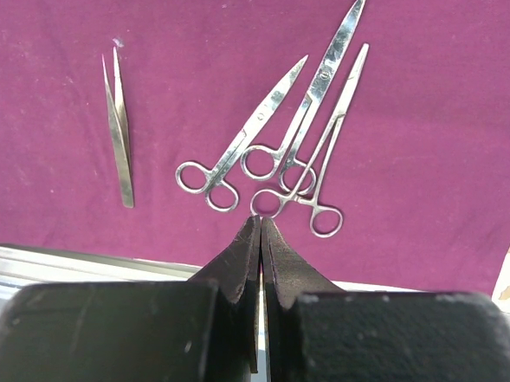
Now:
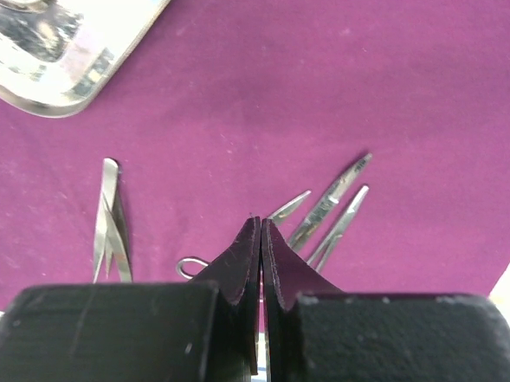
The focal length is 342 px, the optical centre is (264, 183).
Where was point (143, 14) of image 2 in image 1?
out of view
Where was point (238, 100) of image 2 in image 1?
out of view
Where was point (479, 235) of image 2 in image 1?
[502, 111]
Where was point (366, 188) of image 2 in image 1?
[367, 47]
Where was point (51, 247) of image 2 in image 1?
[59, 153]
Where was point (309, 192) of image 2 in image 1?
[307, 58]
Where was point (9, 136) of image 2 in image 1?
[25, 7]
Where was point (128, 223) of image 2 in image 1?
[129, 117]
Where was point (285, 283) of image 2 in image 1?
on the gripper
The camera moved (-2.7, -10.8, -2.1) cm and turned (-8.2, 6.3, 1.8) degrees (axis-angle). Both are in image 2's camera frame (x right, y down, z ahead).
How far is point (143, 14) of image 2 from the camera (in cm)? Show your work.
In image 1: out of view, so can't triangulate
Estimated depth ≈ 14.8 cm
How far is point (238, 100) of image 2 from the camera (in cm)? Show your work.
In image 1: out of view, so can't triangulate
Estimated depth ≈ 17.3 cm
